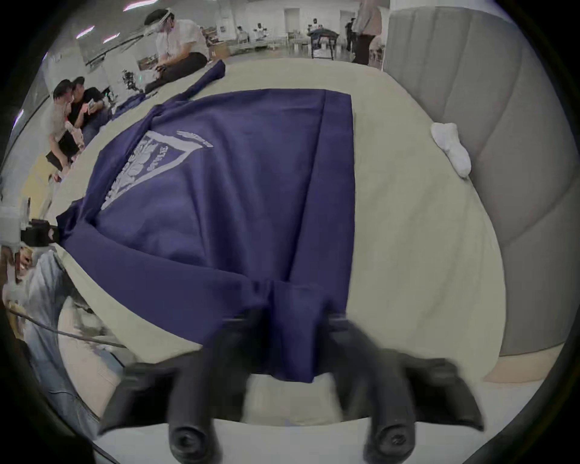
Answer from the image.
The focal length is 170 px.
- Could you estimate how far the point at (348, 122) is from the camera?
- 20.8cm
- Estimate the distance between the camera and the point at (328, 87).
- 30.4cm
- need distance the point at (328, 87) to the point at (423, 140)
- 24.5cm
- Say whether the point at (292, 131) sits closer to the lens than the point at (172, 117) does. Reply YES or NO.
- YES
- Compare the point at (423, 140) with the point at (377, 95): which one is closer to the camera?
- The point at (423, 140)
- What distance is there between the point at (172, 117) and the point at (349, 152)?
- 28.1cm
